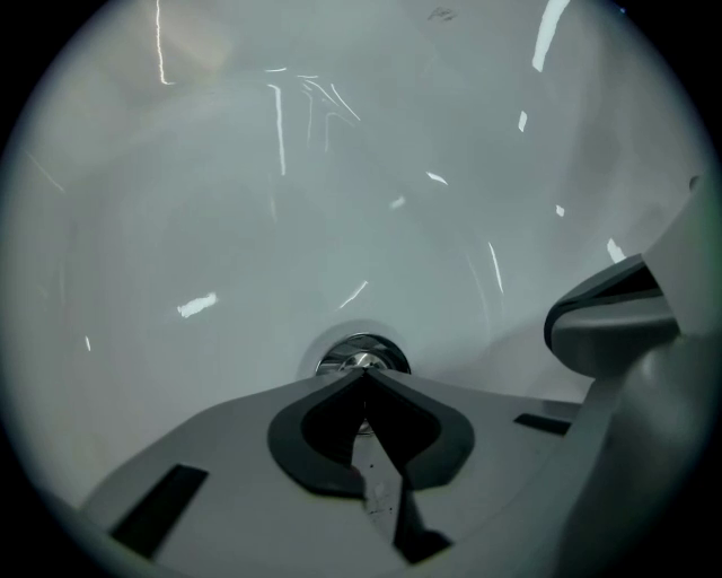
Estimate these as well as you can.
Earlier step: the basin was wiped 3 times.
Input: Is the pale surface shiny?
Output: Yes, it shows bright reflections.
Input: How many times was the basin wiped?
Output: The basin was wiped 3 times.
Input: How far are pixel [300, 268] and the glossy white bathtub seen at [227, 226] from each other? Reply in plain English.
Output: The 3D distance between pixel [300, 268] and the glossy white bathtub seen at [227, 226] comes to 3 inches.
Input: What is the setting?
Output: The view is inside a smooth, glossy white basin.
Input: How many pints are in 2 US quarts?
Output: There are 4 US pints in 2 US quarts.
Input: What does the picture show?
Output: A wrist camera looks past grey and black gripper parts into a glossy white basin with a round metal drain.
